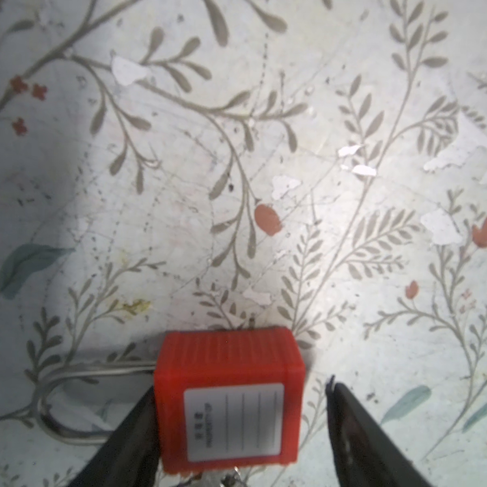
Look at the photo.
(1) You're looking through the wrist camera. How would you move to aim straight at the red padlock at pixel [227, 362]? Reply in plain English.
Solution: For a straight-on approach to the red padlock at pixel [227, 362], shift the end effector 0.5 centimeters to the left and 2.1 centimeters up.
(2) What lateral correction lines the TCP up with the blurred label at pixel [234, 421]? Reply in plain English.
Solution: To be in line with the blurred label at pixel [234, 421], the fingertips should slide 0.3 centimeters to the left.
